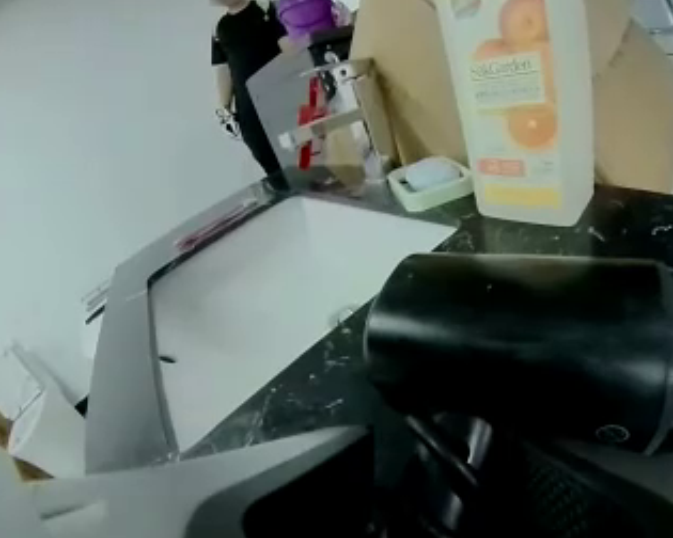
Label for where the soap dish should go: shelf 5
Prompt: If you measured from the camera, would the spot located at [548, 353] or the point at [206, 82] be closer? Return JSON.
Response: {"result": "spot located at [548, 353]"}

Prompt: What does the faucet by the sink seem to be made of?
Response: It seems to be made of shiny metal.

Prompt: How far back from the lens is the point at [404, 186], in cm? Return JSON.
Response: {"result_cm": 38.0}

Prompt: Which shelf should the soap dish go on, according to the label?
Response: The soap dish should go on shelf 5.

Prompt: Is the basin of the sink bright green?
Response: No, the basin of the sink is white.

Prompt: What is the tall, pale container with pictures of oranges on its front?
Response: It is a bottle with a label on it.

